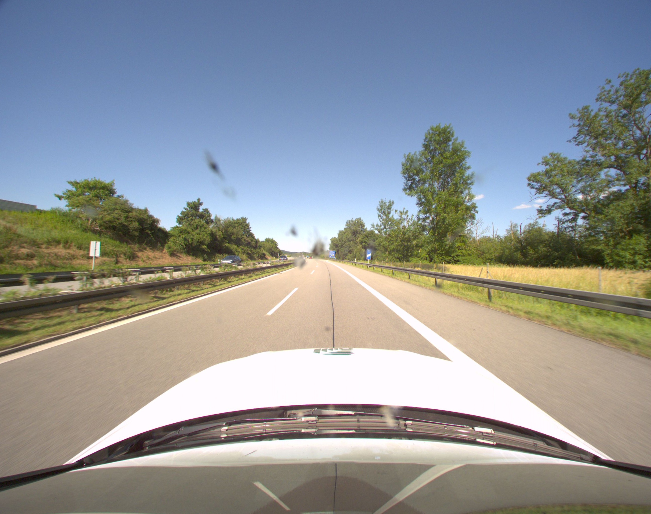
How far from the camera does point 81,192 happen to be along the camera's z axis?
3113cm

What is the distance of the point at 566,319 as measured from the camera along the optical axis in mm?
5252

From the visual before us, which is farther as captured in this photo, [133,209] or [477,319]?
[133,209]

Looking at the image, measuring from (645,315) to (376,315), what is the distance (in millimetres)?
4510

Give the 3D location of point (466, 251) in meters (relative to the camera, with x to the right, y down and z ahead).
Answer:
(28.45, -0.88, 50.67)

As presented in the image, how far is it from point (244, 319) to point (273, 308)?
1.35 meters

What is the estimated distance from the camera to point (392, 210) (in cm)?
4638

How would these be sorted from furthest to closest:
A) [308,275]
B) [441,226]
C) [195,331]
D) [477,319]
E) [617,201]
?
[617,201]
[441,226]
[308,275]
[477,319]
[195,331]

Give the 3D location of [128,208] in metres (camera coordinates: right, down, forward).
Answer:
(-28.49, -6.58, 34.45)

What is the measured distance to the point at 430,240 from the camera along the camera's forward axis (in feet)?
88.6

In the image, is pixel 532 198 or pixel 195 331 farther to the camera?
pixel 532 198

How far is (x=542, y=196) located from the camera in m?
35.3

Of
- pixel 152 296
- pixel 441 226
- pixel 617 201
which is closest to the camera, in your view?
pixel 152 296

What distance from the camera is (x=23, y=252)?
18837mm

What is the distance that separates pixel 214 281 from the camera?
1362 cm

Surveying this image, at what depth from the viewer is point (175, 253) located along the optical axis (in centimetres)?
3955

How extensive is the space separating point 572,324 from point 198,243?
174 feet

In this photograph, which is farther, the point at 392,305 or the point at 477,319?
the point at 392,305

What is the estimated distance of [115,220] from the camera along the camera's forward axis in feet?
98.0

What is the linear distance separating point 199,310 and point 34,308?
10.5 ft

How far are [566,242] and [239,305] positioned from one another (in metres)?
52.1

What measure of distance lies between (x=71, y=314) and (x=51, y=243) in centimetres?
2515

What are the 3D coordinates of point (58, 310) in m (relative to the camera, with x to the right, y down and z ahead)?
(-6.62, 1.32, 5.94)
